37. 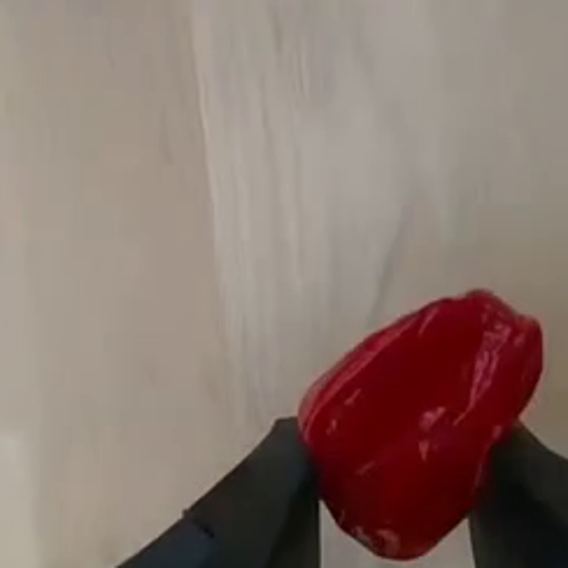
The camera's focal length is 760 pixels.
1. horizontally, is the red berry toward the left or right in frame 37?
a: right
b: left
a
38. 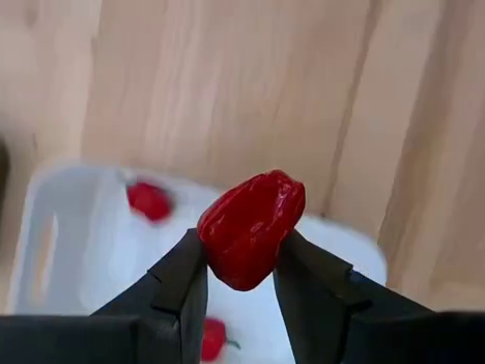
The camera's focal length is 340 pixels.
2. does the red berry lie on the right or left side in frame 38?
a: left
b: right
a
